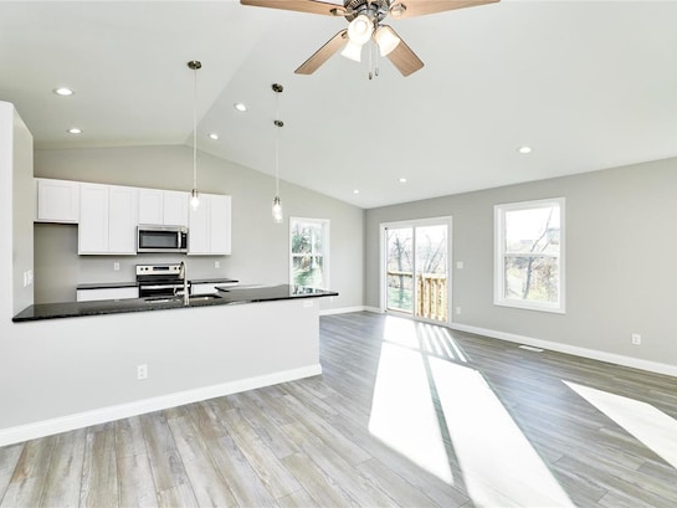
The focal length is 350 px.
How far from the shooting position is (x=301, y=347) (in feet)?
12.3

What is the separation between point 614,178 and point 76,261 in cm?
713

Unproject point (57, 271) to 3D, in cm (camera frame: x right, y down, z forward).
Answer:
(-387, 24, 462)

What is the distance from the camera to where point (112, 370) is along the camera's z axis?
8.90 feet

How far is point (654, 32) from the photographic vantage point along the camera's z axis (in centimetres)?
240

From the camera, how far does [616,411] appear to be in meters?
3.05

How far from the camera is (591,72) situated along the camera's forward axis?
2.82 metres

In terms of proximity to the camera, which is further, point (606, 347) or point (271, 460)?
point (606, 347)

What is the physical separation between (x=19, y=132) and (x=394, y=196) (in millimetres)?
5521

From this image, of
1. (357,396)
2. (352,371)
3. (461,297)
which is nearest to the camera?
(357,396)

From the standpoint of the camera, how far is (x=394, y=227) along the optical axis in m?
7.43

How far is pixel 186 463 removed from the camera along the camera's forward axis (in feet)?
7.10

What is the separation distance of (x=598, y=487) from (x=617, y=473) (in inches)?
9.8

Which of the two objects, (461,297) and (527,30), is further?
(461,297)

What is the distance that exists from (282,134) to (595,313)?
466 centimetres

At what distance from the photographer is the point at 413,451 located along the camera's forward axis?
237 centimetres

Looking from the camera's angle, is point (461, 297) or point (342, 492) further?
point (461, 297)

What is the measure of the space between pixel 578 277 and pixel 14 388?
594 cm

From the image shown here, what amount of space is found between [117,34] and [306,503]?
3282mm

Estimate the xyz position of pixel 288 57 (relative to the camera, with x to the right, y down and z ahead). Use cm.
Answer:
(-46, -179, 317)

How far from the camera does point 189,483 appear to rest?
6.49 feet

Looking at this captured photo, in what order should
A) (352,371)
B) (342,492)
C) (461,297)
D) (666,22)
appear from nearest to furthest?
(342,492), (666,22), (352,371), (461,297)

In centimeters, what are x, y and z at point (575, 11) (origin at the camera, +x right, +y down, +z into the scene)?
(152, -156, 234)
